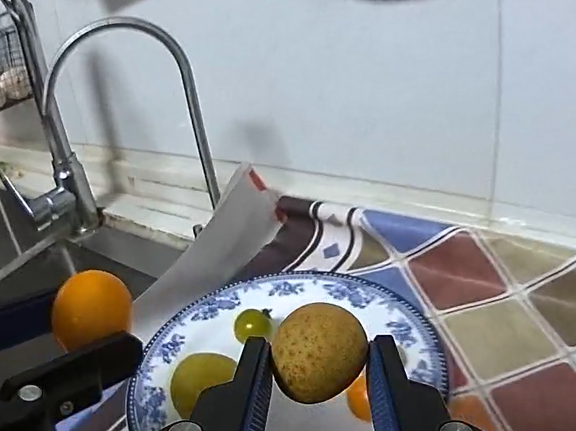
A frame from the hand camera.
| the speckled yellow-brown pear est. width | 0.03 m |
| the speckled yellow-brown pear distance from lens | 0.11 m |
